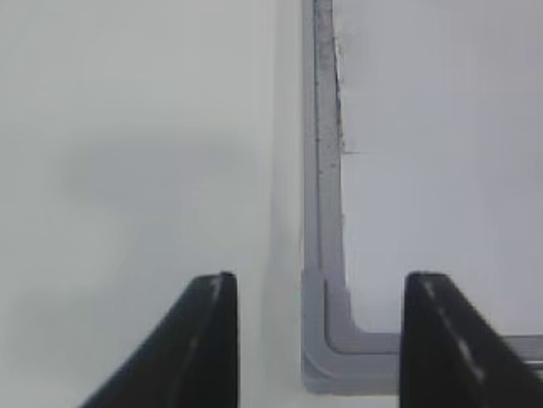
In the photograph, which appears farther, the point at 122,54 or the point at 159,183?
the point at 122,54

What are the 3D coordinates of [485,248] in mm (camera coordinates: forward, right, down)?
(356, 93, 19)

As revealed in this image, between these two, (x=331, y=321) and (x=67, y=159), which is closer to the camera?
(x=331, y=321)

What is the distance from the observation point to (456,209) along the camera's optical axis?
0.37m

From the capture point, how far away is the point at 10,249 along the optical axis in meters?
0.38

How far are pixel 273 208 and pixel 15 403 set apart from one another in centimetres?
13.3

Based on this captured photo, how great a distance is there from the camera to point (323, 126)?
40.1 centimetres

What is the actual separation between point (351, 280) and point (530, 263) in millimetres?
76

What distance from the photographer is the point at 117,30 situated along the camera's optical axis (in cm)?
45.5

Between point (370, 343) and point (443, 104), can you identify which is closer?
point (370, 343)

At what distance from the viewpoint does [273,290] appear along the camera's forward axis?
357 mm

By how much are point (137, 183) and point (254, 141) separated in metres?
0.06

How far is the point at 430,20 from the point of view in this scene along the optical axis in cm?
43.6

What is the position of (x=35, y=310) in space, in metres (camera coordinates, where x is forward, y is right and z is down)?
(0.359, -0.099, 0.044)

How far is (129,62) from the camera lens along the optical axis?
0.44m

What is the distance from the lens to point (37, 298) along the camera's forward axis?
0.36m

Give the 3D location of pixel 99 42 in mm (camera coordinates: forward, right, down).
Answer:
(450, -95, -89)

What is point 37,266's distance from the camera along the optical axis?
1.218 feet

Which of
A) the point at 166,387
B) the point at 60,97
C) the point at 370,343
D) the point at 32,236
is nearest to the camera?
the point at 166,387

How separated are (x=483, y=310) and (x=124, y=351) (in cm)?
14.7

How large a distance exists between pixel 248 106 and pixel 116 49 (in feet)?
0.28

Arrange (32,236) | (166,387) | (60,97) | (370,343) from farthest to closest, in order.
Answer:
(60,97)
(32,236)
(370,343)
(166,387)

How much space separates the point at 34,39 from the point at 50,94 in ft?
0.15
